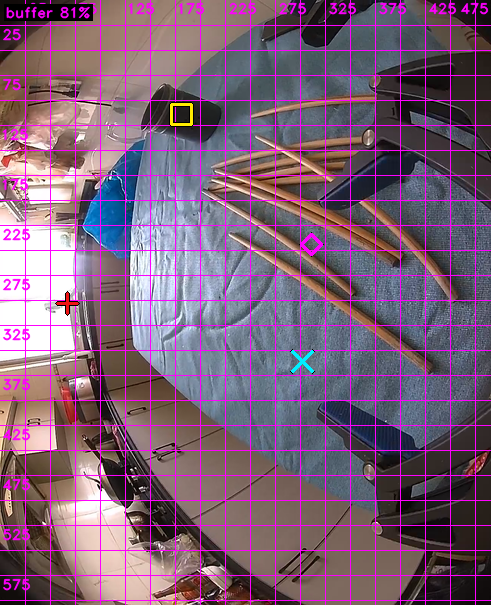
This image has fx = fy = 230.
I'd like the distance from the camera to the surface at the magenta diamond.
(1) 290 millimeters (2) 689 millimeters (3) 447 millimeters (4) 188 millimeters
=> 4
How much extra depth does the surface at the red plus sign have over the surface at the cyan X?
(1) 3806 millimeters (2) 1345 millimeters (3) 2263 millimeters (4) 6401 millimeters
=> 2
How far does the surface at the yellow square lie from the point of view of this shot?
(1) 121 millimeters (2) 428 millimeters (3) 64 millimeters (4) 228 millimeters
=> 4
